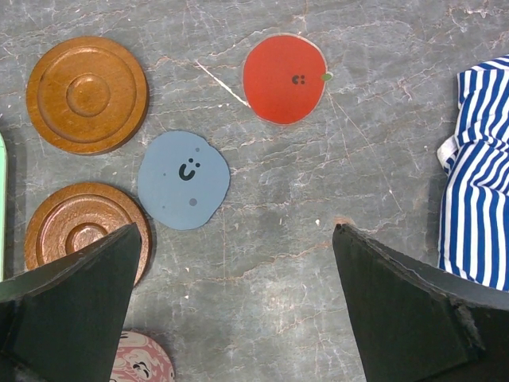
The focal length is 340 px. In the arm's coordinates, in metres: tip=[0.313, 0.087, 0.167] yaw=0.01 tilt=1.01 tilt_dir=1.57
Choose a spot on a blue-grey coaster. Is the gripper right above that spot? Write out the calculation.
Blue-grey coaster: at (184, 178)
Where the gripper would land: (237, 232)
Error right in the image ≈ -0.048 m
Error up in the image ≈ 0.048 m
Image right, in the arm's axes = (cos(yaw), sin(yaw)) = (cos(0.01), sin(0.01)) = (1.000, 0.010)
Image up, in the arm's axes = (-sin(yaw), cos(yaw)) = (-0.010, 1.000)
Move = error right · image right + error up · image up = -0.048 · (1.000, 0.010) + 0.048 · (-0.010, 1.000) = (-0.048, 0.048) m
Goal = tip + move = (0.313, 0.087) + (-0.048, 0.048) = (0.265, 0.135) m
Distance to move = √((-0.048)² + 0.048²) = 0.068 m
Lined up (within 0.02 m)? 0.068 ≥ 0.02, so no
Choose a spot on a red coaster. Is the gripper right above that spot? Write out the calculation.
Red coaster: at (284, 78)
Where the gripper would land: (237, 232)
Error right in the image ≈ 0.045 m
Error up in the image ≈ 0.143 m
Image right, in the arm's axes = (cos(yaw), sin(yaw)) = (cos(0.01), sin(0.01)) = (1.000, 0.010)
Image up, in the arm's axes = (-sin(yaw), cos(yaw)) = (-0.010, 1.000)
Move = error right · image right + error up · image up = 0.045 · (1.000, 0.010) + 0.143 · (-0.010, 1.000) = (0.044, 0.143) m
Goal = tip + move = (0.313, 0.087) + (0.044, 0.143) = (0.357, 0.230) m
Distance to move = √(0.044² + 0.143²) = 0.150 m
Lined up (within 0.02 m)? 0.150 ≥ 0.02, so no
